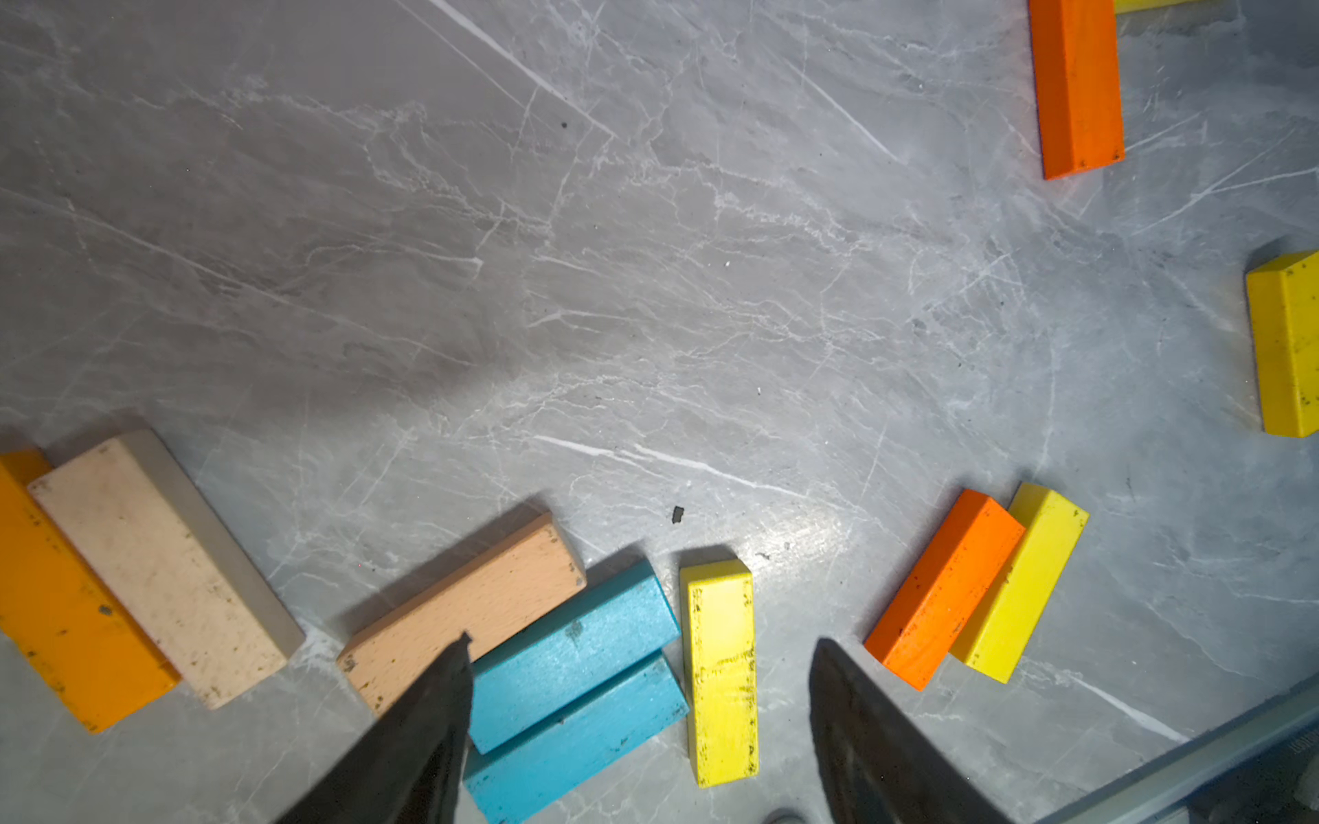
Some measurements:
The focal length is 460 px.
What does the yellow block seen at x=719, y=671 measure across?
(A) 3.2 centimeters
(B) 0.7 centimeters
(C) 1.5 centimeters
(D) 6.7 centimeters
A

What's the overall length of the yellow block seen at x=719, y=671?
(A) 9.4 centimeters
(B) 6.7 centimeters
A

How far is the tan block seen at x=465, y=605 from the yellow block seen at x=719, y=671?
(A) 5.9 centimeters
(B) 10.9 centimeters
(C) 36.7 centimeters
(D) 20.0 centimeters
B

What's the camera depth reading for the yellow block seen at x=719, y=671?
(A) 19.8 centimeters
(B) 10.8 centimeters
A

